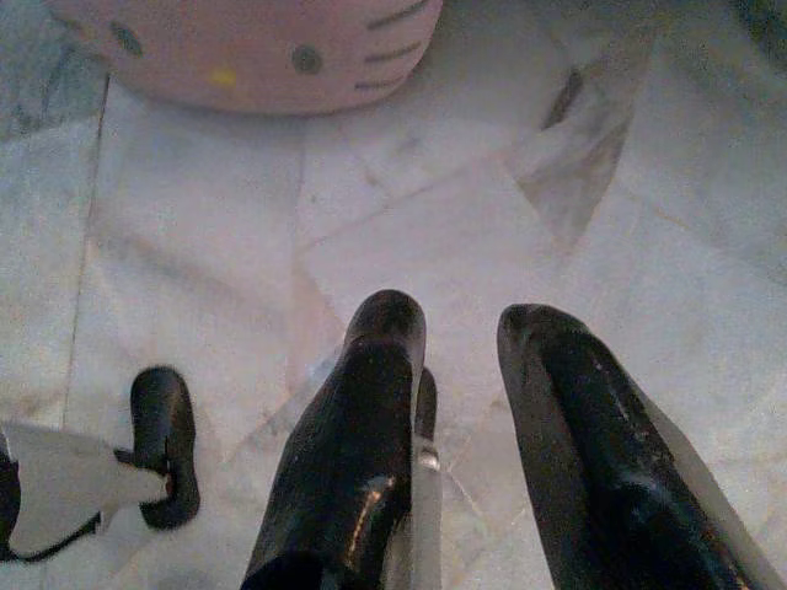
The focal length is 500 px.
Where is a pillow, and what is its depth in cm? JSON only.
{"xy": [246, 48], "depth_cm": 49.1}
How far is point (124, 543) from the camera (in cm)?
60.7
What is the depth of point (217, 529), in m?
0.61
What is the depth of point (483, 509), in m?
0.61
